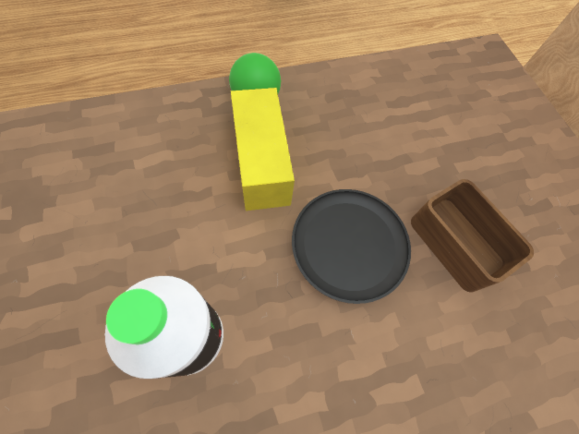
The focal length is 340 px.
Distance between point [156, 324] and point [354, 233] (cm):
24.0
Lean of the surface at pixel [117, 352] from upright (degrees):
36
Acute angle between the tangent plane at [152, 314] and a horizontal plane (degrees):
0
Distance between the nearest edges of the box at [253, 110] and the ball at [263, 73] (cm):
0.6
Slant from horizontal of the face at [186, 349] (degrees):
54
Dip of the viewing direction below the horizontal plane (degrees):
66
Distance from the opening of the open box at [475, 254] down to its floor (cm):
4.3
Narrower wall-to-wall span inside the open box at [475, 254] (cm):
5.7
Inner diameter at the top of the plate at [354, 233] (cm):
12.5
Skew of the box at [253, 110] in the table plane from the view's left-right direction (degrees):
81
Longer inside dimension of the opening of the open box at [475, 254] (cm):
9.5
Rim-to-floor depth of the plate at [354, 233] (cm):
0.8
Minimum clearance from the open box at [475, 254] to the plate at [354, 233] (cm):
1.4
